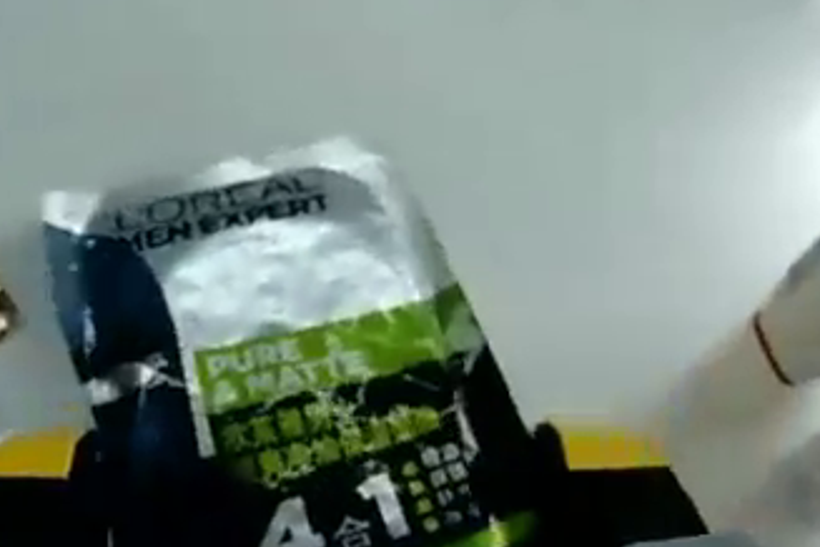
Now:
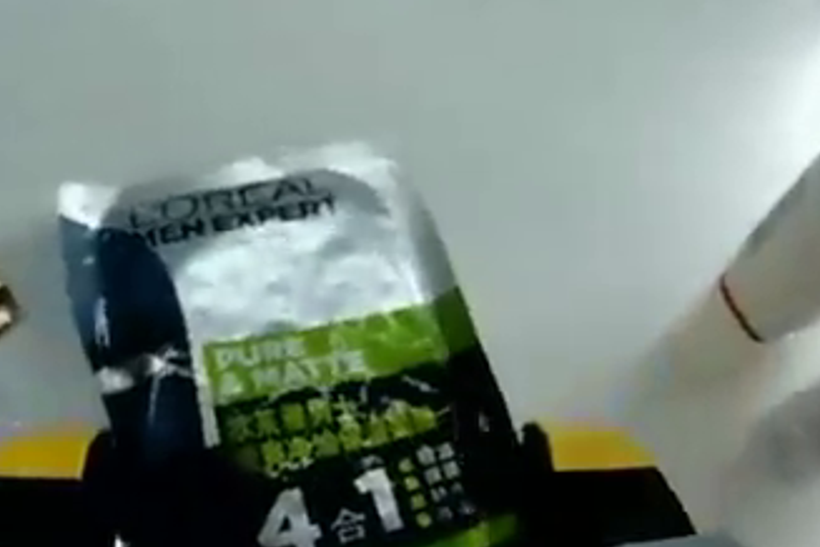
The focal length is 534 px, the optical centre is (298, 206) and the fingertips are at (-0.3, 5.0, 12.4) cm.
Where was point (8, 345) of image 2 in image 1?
[4, 352]
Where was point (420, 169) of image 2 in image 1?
[425, 175]
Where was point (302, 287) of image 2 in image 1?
[295, 286]
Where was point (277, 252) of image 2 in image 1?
[267, 252]
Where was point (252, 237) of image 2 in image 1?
[241, 237]
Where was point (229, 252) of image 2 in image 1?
[218, 254]
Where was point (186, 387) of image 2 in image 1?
[178, 397]
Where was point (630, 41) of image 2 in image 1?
[657, 57]
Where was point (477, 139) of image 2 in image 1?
[495, 150]
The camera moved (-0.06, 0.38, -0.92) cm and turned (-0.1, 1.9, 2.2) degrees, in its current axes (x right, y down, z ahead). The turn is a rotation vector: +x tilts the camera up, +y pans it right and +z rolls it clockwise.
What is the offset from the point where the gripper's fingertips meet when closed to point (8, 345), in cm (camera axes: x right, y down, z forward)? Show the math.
In image 1: (4, 352)
Lens distortion: noticeable, but triangulation still works here
Without the rotation = (4, 352) rotated by (0.1, -1.9, -2.2) degrees = (-13, 365)
Shift in x = -13 − 8 = -21 px
Pixels from centre = -13 − 298 = -311 px
Depth = (focal length × move right − pixels from centre × move ahead) ÷ shift = (534 × (-0.06) − (-311) × (-0.92)) ÷ (-21) = (-32.04 − 286.12) ÷ (-21) = -318.16 ÷ (-21) = 15.2 cm
Right of the camera ≈ -9.5 cm
Down from the camera ≈ 4.5 cm
Offset = (right, down, depth) − fingertips = (-9.5, 4.5, 15.2) − (-0.3, 5.0, 12.4) = (-9.2, -0.5, 2.8) cm
Between the fingers? no
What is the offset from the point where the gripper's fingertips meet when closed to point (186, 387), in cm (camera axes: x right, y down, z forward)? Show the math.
In image 1: (178, 397)
Lens distortion: too large to triangulate
Depth ≈ 13.2 cm
Right of the camera ≈ -2.9 cm
Down from the camera ≈ 4.8 cm
Offset = (right, down, depth) − fingertips = (-2.9, 4.8, 13.2) − (-0.3, 5.0, 12.4) = (-2.6, -0.2, 0.8) cm
Between the fingers? maybe
